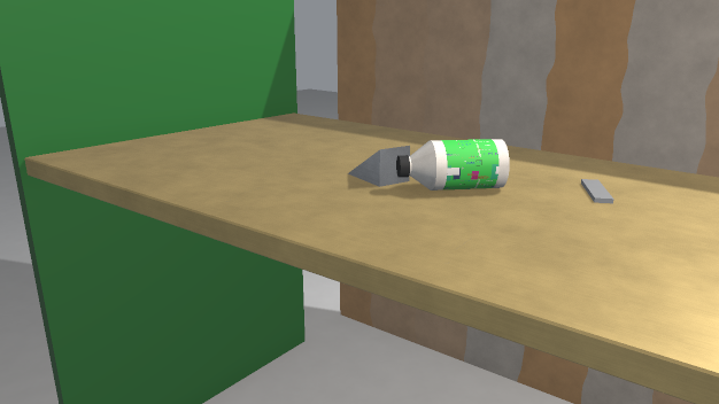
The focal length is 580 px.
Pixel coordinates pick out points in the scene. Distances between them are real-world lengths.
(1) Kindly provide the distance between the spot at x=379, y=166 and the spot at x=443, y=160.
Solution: 10cm.
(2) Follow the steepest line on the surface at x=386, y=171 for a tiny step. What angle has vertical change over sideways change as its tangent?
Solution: 90°.
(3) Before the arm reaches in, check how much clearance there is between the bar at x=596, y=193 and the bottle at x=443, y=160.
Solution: 11cm.
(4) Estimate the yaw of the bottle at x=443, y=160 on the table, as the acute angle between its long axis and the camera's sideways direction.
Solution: 8°.
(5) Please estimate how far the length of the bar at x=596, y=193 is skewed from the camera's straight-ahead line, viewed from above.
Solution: 10°.
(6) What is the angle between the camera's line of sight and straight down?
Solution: 72°.
